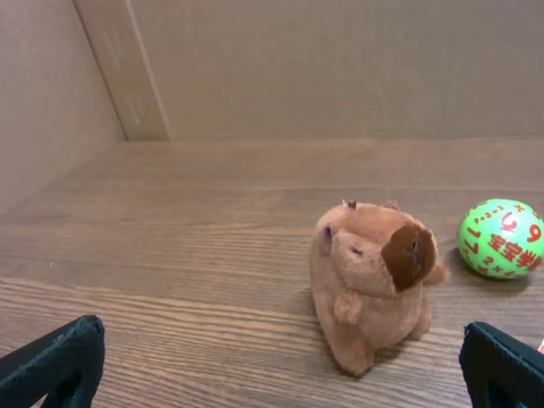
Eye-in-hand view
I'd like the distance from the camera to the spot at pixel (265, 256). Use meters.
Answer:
0.375 metres
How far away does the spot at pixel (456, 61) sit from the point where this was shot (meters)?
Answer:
0.497 metres
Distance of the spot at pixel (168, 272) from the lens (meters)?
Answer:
0.376 metres
